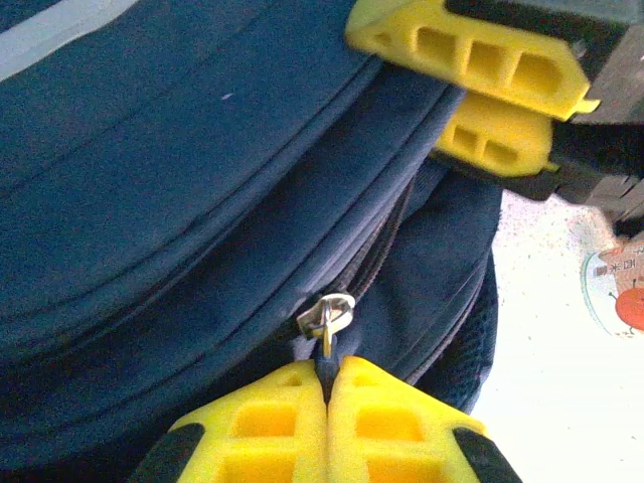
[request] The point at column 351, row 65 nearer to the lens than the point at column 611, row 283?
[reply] Yes.
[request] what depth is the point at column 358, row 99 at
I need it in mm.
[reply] 100 mm.
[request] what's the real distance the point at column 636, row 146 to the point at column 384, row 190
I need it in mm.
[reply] 67 mm.
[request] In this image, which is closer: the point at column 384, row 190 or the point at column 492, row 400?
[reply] The point at column 384, row 190.
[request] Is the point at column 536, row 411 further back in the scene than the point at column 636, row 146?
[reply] Yes.
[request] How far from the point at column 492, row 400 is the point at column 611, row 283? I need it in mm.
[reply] 133 mm.
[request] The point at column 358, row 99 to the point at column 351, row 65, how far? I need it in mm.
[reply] 9 mm.
